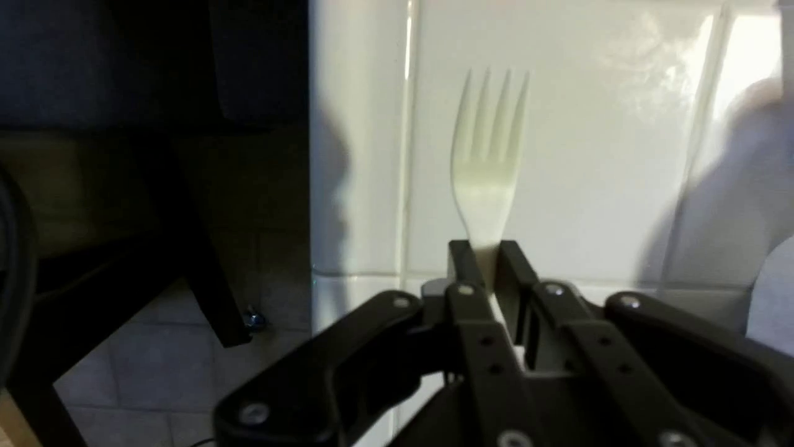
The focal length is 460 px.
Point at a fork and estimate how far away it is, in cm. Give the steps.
Location: (486, 140)
Opposite edges: (453, 191), (513, 197)
Apparent span = sqrt((513 - 453)^2 + (197 - 191)^2) = 60 px
Actual span: about 2.2 cm
Distance from the camera = focal length * actual span / apparent span = 460 * 2.2 / 60 = 16.9 cm
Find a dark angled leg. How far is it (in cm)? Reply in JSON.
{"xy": [166, 184], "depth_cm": 106.7}
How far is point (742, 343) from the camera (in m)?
0.10
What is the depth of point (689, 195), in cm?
25.7
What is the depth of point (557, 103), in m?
0.24
